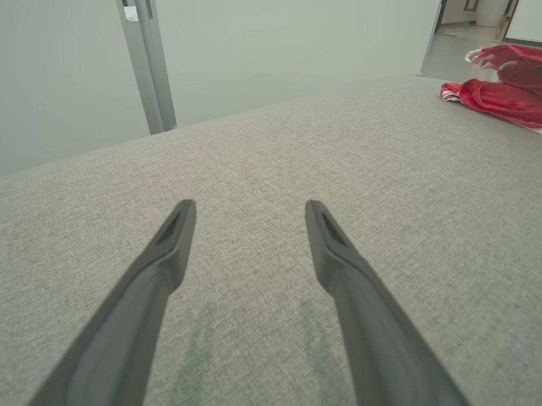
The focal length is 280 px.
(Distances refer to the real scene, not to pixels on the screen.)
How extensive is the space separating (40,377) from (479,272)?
0.218m

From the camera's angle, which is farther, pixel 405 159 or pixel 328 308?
pixel 405 159

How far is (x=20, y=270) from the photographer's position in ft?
0.466

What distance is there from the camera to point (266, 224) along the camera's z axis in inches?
7.03

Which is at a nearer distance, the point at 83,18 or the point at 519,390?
the point at 519,390

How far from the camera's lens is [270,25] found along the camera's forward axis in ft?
2.112

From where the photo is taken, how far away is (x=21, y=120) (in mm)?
441

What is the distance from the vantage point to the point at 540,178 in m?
0.239

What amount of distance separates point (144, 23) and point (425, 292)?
0.612 m

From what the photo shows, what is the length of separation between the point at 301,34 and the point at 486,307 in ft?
2.435

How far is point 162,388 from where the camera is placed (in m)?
0.105

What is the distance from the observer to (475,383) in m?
0.117

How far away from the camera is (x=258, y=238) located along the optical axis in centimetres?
16.9

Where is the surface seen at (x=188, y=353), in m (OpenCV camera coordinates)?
(-0.035, 0.064, 0.115)

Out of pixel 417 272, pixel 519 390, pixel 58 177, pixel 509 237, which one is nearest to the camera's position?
pixel 519 390

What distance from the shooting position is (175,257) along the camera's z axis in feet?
0.255

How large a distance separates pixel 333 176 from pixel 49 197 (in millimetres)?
227

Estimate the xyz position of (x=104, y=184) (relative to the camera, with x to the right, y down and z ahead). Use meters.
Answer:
(-0.138, -0.016, 0.215)

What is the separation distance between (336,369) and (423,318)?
1.99 inches

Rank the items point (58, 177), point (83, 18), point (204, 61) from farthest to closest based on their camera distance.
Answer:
point (204, 61) > point (83, 18) > point (58, 177)

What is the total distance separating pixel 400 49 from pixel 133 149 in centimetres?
100.1

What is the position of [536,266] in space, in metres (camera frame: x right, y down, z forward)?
(0.150, 0.036, 0.166)

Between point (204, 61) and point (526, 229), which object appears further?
point (204, 61)
